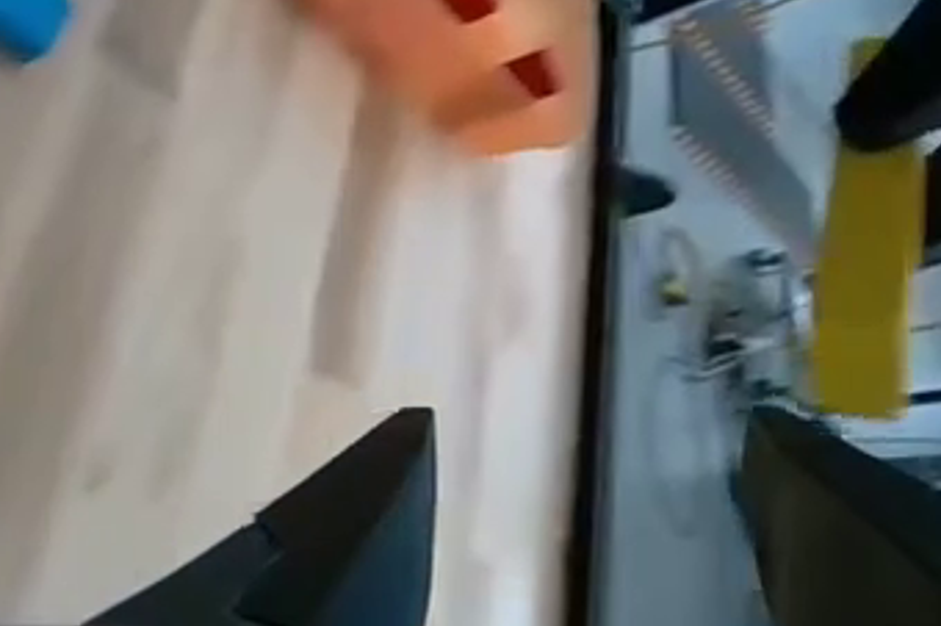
Expressed in the hand's own frame, the displacement to the yellow block seen at (870, 247) is 0.053 m to the right, 0.009 m up and 0.053 m forward.
To center the blue block seen at (23, 4) on the tool axis, the gripper moves 0.177 m to the left and 0.042 m up.
The approach-axis offset between the TCP and the blue block seen at (23, 4) is 0.229 m.
